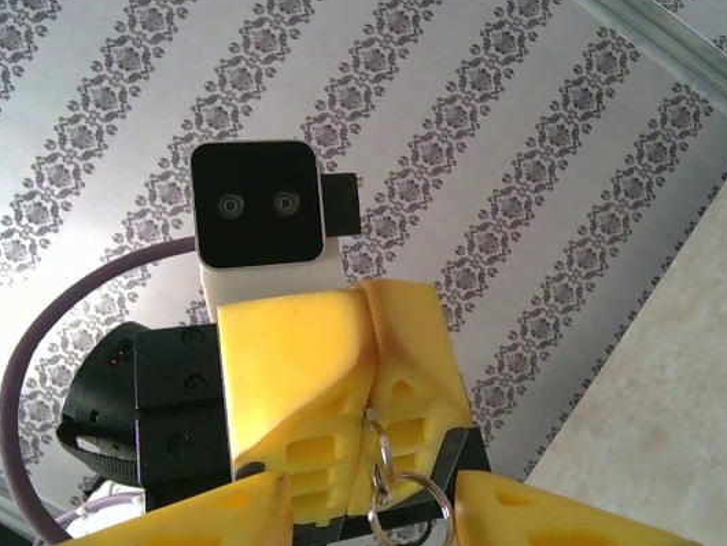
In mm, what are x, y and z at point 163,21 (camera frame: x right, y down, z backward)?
(-261, -329, -717)

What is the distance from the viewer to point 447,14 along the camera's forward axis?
73.8cm

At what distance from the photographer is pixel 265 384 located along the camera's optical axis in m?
0.101

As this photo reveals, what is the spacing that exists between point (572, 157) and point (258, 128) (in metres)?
0.437

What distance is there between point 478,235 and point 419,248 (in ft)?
0.281

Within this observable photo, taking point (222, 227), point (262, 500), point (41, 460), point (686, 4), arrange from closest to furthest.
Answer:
point (262, 500)
point (222, 227)
point (686, 4)
point (41, 460)

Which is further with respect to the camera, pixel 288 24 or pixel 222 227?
pixel 288 24

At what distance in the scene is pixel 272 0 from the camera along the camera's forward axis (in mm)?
725

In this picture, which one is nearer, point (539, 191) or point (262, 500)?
point (262, 500)

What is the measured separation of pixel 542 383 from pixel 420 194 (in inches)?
12.84

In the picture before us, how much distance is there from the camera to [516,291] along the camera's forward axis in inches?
30.23

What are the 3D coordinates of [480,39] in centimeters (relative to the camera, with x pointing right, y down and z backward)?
(16.0, -31.8, -74.3)

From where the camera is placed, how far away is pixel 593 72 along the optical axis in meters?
0.752

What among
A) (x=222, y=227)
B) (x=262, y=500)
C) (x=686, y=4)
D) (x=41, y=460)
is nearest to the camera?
(x=262, y=500)

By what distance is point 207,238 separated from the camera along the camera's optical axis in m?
0.179

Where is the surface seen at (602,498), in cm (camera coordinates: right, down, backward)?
(25.3, 23.9, -55.4)

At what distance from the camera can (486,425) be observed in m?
0.778

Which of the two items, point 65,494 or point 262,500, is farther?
point 65,494

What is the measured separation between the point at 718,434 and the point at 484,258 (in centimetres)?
36.6

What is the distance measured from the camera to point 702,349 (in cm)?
55.2

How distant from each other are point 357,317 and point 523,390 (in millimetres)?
738

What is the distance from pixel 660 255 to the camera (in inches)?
30.37

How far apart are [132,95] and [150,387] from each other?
67.0 centimetres
